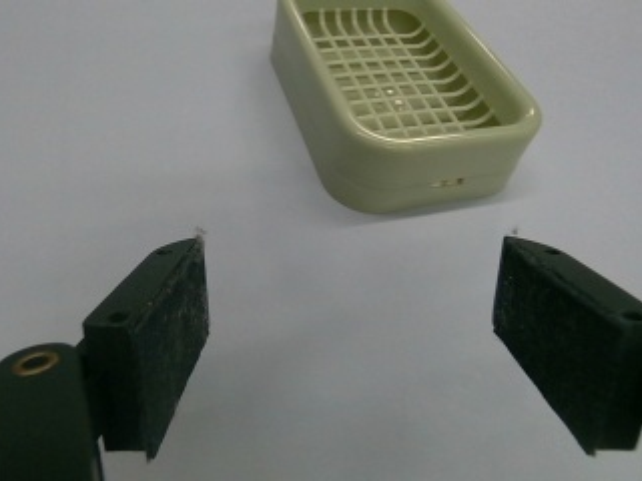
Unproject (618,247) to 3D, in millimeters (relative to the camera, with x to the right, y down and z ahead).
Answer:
(121, 3, 180)

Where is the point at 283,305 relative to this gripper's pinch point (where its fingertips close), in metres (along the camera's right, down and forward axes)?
(-0.018, 0.014, 0.028)

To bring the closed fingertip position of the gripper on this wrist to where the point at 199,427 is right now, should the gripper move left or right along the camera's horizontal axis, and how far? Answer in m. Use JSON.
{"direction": "left", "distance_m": 0.039}

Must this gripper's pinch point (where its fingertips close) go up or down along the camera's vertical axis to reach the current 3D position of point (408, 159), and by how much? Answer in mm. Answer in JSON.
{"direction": "up", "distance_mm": 36}

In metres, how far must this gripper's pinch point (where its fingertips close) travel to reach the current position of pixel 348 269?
0.040

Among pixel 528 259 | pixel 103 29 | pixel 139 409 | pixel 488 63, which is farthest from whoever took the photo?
pixel 103 29

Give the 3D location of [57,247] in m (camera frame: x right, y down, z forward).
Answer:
(-0.088, 0.002, 0.142)

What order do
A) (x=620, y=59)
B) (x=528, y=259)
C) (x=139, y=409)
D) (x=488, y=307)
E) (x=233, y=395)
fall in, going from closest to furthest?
(x=139, y=409) < (x=528, y=259) < (x=233, y=395) < (x=488, y=307) < (x=620, y=59)

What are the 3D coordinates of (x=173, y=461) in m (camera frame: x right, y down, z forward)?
(-0.038, 0.057, 0.111)

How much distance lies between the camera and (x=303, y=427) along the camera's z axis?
12.1 centimetres

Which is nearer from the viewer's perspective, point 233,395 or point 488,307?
point 233,395

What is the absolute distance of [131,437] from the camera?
6.9 centimetres

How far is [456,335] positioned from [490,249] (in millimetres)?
42

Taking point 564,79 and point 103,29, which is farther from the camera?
point 564,79

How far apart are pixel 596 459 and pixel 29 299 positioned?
0.175 meters

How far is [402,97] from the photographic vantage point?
189 mm

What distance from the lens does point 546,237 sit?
0.177 metres

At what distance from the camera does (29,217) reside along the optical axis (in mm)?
147

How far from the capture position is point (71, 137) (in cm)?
17.2

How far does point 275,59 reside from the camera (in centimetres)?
21.1

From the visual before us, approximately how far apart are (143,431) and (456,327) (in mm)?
107

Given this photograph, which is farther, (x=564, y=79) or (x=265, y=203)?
(x=564, y=79)

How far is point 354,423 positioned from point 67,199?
0.410 feet

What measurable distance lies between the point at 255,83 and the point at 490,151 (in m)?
0.113

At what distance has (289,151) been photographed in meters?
0.184

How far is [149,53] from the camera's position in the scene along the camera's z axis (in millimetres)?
211

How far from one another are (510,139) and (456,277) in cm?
5.5
